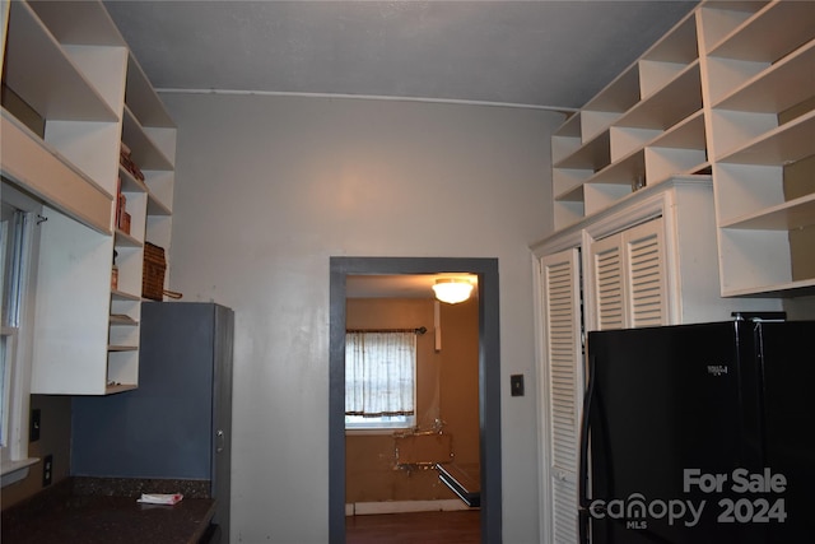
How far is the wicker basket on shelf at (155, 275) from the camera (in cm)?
273.8
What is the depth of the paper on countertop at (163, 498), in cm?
246.3
